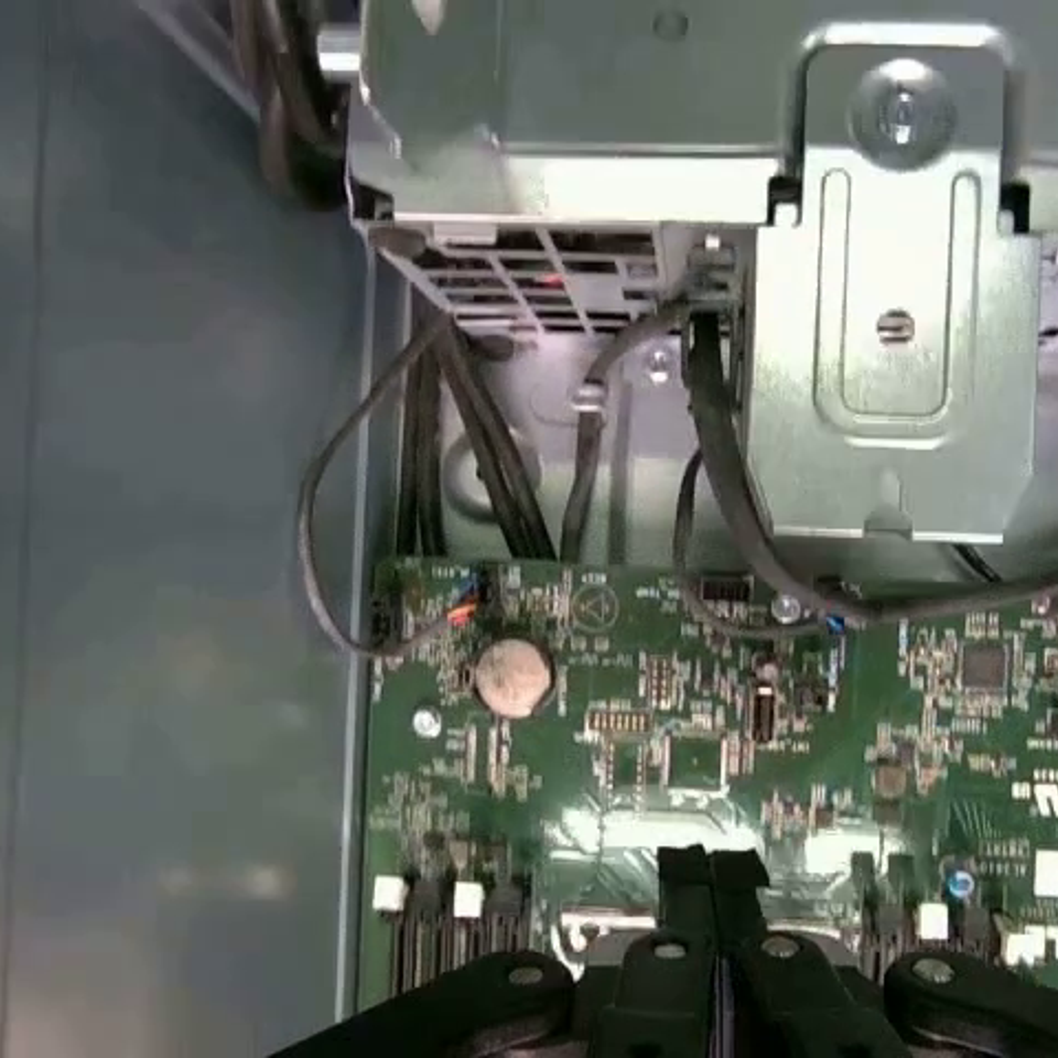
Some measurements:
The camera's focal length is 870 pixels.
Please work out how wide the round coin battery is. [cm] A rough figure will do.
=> 2 cm.
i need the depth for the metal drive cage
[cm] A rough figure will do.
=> 15 cm.
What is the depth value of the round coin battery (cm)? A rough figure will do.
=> 23 cm.
